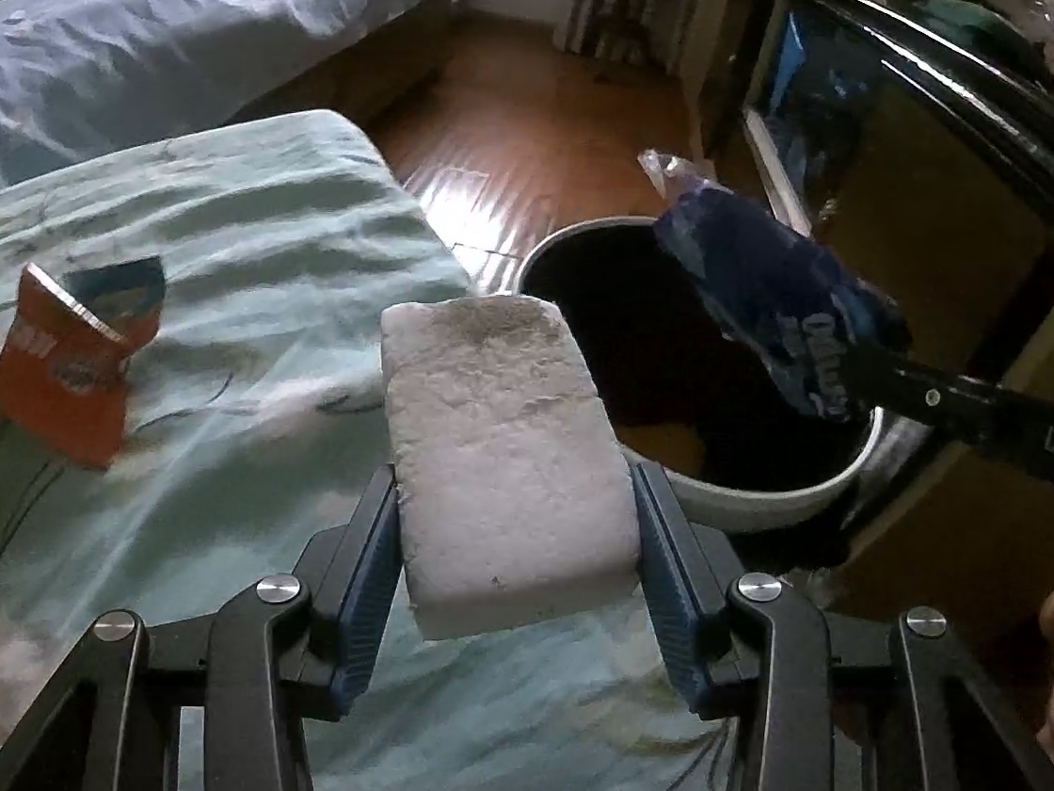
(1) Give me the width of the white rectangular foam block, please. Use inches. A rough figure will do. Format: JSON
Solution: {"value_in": 2}
